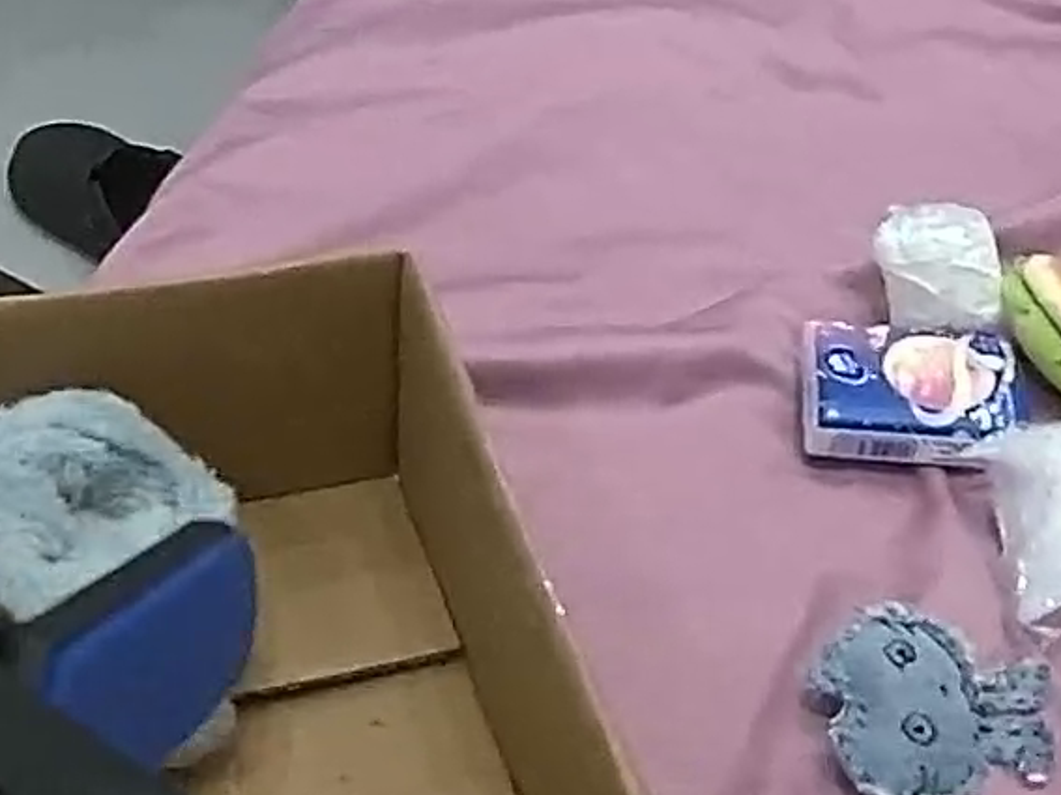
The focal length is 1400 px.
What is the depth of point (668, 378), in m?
0.476
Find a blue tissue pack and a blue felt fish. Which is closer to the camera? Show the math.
Blue tissue pack: pixel (884, 393), depth ≈ 45.7 cm
Blue felt fish: pixel (925, 722), depth ≈ 36.5 cm
Compare the depths: 36.5 < 45.7
Closer to the camera: blue felt fish
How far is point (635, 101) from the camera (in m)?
0.590
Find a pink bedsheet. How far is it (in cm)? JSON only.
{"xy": [635, 81], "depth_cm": 59.8}
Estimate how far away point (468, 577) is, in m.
0.364
